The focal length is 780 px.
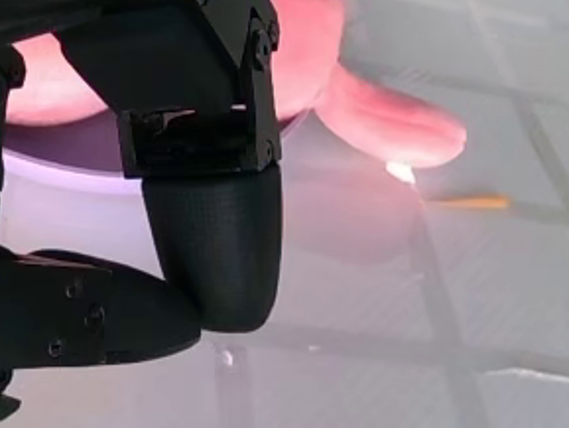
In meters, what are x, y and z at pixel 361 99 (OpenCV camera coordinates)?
(0.032, -0.049, 0.341)

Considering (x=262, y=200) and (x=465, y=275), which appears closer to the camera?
(x=262, y=200)

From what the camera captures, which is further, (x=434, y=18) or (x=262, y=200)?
(x=434, y=18)

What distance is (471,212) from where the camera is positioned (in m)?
0.367

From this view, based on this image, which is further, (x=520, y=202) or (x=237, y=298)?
(x=520, y=202)

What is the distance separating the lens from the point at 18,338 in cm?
10.7

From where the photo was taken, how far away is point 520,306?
332 millimetres

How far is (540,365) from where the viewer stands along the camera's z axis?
0.313m

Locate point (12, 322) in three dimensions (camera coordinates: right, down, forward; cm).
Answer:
(-3.8, 1.5, 10.6)

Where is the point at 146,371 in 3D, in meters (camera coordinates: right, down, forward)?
(-0.045, 0.051, 0.252)

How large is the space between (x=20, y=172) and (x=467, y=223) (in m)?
0.194

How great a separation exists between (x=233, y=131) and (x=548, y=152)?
0.318 m

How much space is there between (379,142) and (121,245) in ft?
0.418

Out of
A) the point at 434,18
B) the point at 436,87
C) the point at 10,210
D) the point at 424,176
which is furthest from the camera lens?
the point at 434,18

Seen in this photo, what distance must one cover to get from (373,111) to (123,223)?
0.120 metres

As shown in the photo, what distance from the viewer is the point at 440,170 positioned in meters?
0.382

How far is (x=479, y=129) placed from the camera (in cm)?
41.7

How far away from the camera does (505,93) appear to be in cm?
45.2

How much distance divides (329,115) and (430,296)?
0.282 feet

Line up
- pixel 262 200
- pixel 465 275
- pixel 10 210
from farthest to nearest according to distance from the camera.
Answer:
pixel 465 275 → pixel 10 210 → pixel 262 200

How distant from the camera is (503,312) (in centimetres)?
32.7

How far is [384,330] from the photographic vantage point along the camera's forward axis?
0.299 metres

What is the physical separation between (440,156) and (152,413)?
183 mm
